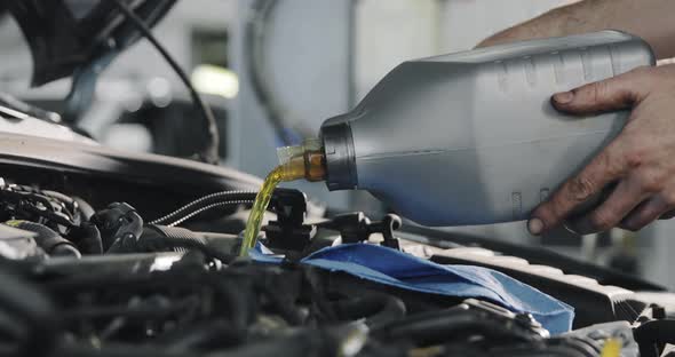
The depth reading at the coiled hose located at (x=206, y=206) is 1123 millimeters.
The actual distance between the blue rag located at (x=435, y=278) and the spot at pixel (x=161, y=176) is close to 398 millimeters.
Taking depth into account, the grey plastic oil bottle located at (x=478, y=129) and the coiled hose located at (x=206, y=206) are 270 millimeters apart.
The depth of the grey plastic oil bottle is 1010 millimeters.
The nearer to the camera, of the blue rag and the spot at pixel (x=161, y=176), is the blue rag.
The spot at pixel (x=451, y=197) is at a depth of 1021 millimeters.
